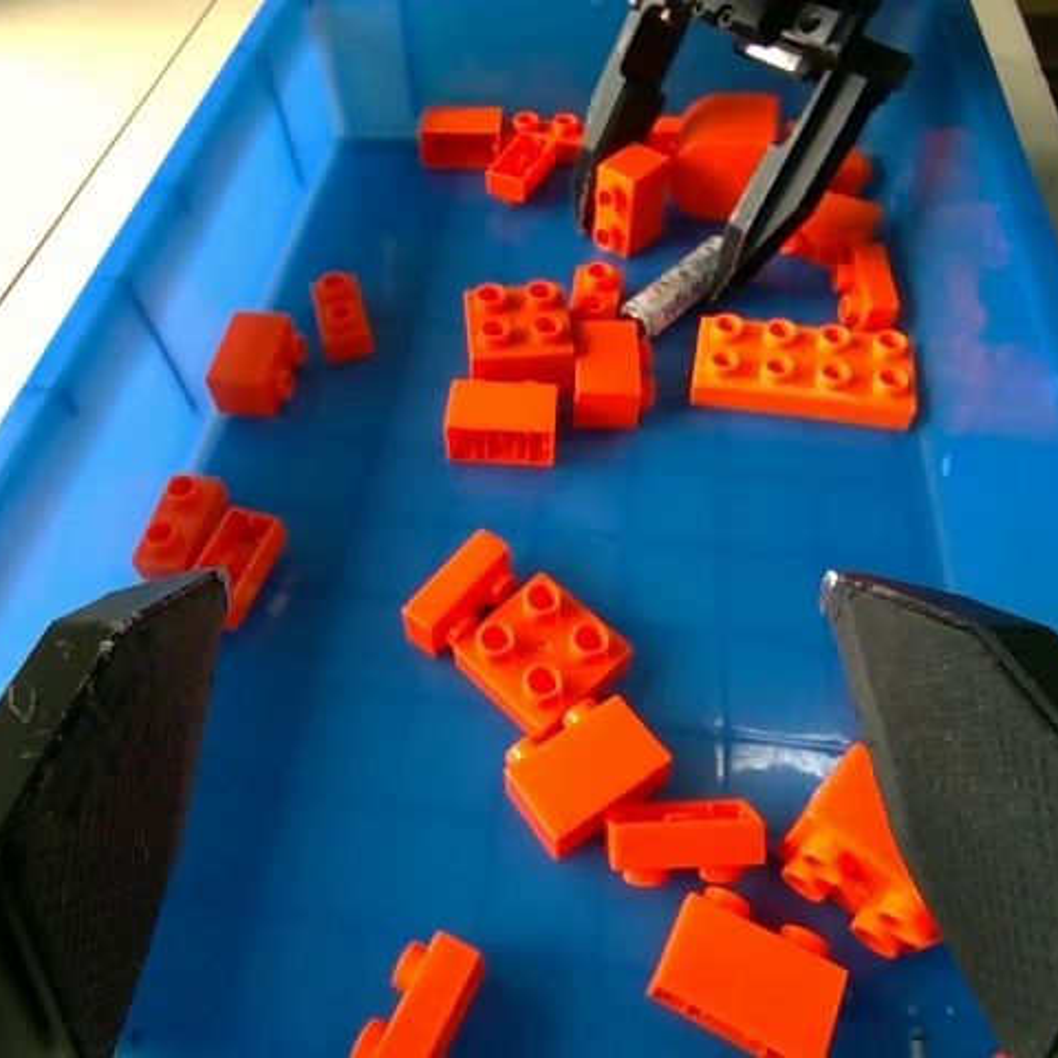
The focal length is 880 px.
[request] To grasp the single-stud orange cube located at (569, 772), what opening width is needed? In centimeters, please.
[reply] About 2 cm.
